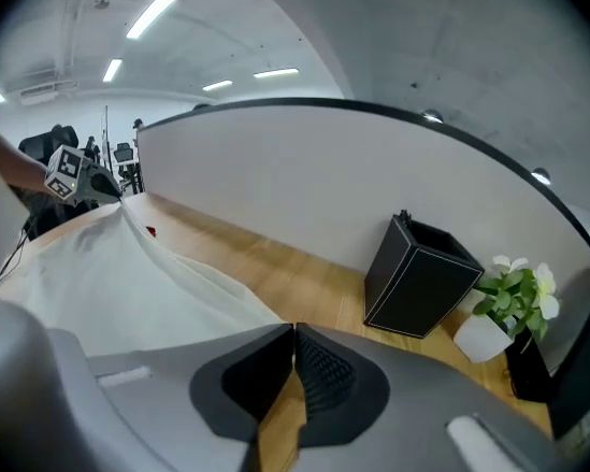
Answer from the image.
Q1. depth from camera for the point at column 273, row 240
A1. Roughly 31.6 cm.

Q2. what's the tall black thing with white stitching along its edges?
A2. An open-topped black box or bin

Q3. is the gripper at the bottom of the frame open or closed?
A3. It's closed, or very nearly, with the fingertips together.

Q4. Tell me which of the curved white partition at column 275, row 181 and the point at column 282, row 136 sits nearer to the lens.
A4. The point at column 282, row 136 is closer.

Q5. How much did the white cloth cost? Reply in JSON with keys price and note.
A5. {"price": null, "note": "can't tell the cloth's price from a photo"}

